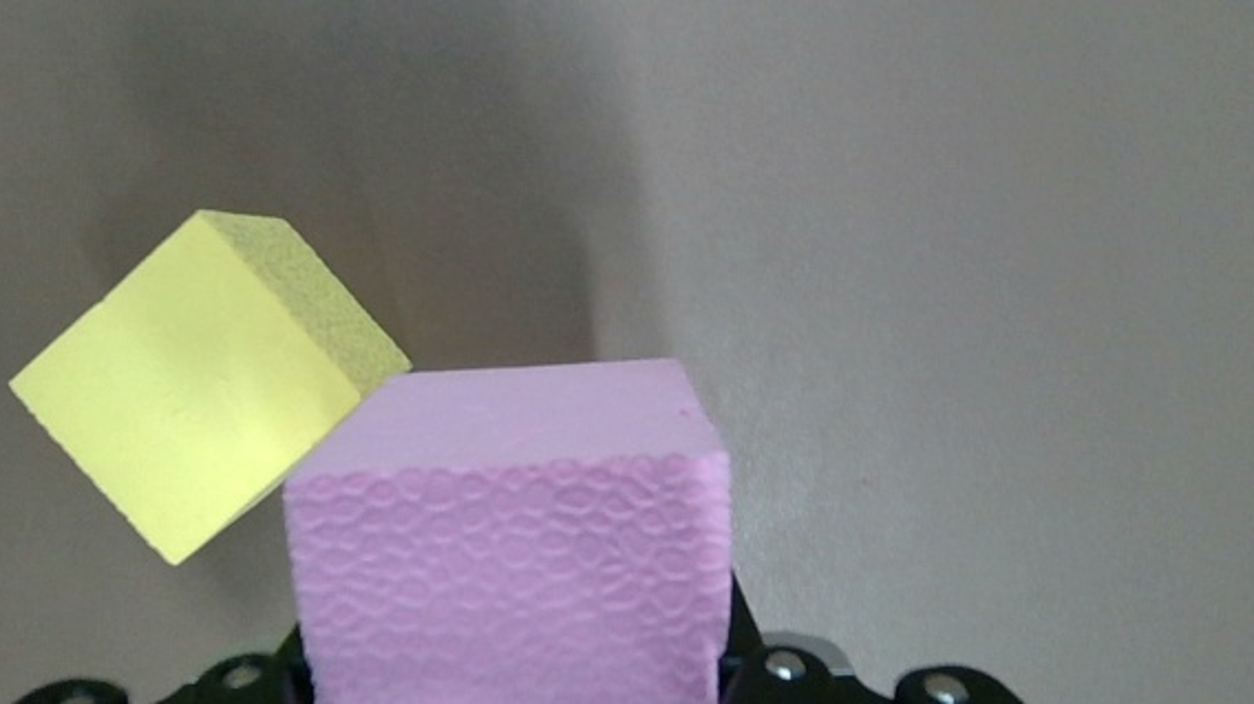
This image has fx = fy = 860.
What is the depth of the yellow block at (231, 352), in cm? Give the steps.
True size ≈ 7.9 cm
Edges: (90, 478), (328, 267)
Size in pixels = √((328 − 90)² + (478 − 267)²) = 318 px
Distance from the camera = focal length × true size ÷ size in pixels = 860 × 7.9 ÷ 318 = 21.4 cm
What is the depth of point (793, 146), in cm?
25.6
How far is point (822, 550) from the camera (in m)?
0.258
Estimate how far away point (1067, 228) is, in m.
0.257
